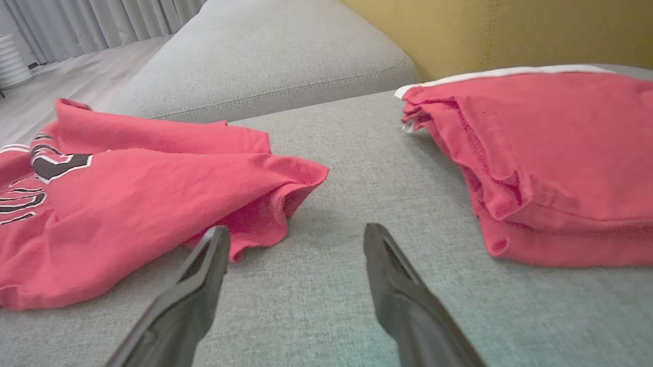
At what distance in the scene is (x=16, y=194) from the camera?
0.829 ft

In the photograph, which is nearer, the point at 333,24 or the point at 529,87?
the point at 529,87

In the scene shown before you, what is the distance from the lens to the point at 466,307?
141 millimetres

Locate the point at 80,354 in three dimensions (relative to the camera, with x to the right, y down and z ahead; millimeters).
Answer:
(-109, 76, 134)

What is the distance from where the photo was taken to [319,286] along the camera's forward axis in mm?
153

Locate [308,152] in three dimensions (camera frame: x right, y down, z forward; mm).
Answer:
(-13, -23, 254)

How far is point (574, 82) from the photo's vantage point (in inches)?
8.90

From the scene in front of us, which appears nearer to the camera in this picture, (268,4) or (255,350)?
(255,350)

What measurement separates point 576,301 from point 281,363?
11.9 centimetres

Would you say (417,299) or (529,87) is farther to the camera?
(529,87)

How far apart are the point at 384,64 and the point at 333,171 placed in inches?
14.93

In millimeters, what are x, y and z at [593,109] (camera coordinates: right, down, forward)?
(138, -38, 189)

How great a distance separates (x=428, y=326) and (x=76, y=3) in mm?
3954

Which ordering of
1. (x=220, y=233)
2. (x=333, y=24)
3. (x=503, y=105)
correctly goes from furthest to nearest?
(x=333, y=24) > (x=503, y=105) > (x=220, y=233)

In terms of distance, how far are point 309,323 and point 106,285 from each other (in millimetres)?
104

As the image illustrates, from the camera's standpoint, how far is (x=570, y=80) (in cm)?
23.1

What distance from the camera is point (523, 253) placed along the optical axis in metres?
0.15

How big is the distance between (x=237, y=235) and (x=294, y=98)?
0.39 meters

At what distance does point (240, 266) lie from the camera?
16.6cm

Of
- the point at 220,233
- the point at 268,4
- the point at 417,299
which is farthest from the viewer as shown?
the point at 268,4

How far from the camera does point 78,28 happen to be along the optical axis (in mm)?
2973

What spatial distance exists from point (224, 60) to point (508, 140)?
0.54 metres

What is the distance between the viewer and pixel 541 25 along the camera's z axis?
18.15 inches
